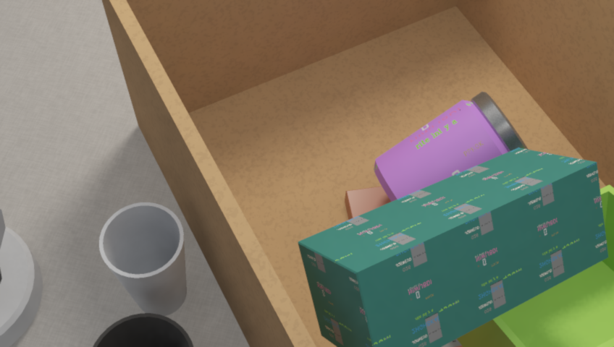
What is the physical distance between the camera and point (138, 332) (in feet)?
2.003

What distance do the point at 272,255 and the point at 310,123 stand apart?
0.155 metres

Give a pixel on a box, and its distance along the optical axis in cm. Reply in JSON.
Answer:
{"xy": [456, 251], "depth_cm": 46.0}

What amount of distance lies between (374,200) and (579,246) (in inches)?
9.62

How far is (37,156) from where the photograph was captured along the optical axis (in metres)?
0.766

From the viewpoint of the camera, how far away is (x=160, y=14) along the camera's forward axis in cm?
66.0

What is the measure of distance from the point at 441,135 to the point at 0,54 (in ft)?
1.636

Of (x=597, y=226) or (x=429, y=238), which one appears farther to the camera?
(x=597, y=226)

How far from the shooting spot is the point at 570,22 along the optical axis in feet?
2.331

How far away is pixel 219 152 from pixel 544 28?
1.135 ft

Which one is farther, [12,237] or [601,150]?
[601,150]

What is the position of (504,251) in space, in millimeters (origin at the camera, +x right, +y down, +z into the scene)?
(124, 49, 478)

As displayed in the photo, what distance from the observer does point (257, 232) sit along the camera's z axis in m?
0.725

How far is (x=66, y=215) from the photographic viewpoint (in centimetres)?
73.3

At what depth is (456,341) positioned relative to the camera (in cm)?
65.3

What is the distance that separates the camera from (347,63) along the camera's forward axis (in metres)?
0.834

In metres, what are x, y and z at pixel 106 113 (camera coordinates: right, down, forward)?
(-0.211, -0.063, 0.795)

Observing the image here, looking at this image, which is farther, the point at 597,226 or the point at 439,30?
the point at 439,30
